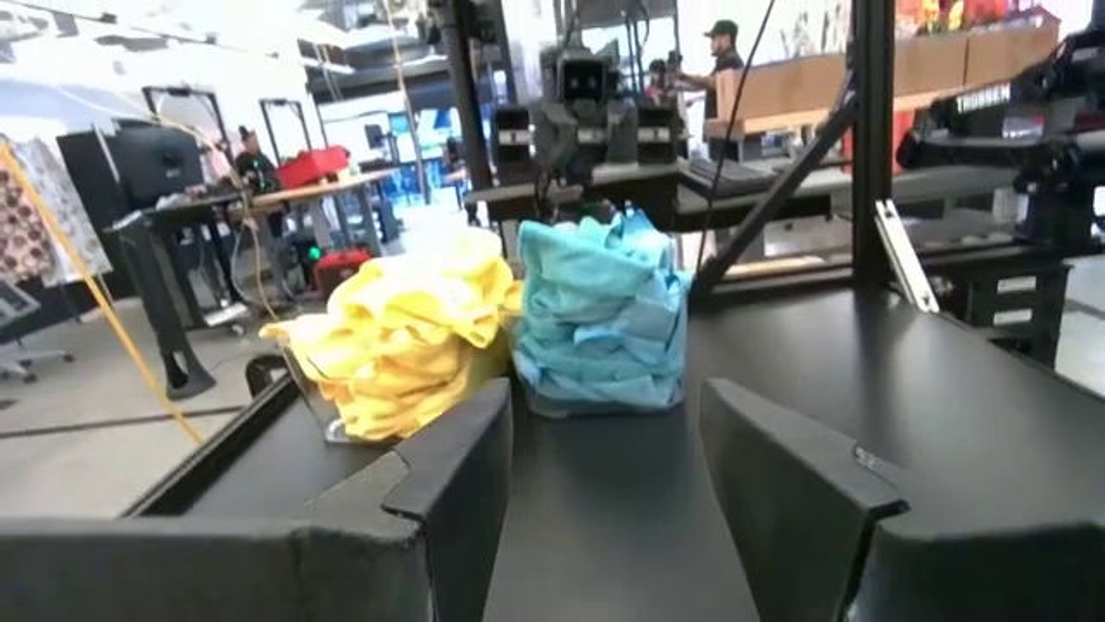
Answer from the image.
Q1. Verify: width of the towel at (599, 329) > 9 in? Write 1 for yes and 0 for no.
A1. 0

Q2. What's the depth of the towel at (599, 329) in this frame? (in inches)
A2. 18.0 in.

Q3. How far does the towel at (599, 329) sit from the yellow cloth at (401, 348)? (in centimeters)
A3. 16.5 cm.

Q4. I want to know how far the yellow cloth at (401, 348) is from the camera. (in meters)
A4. 0.465 m.

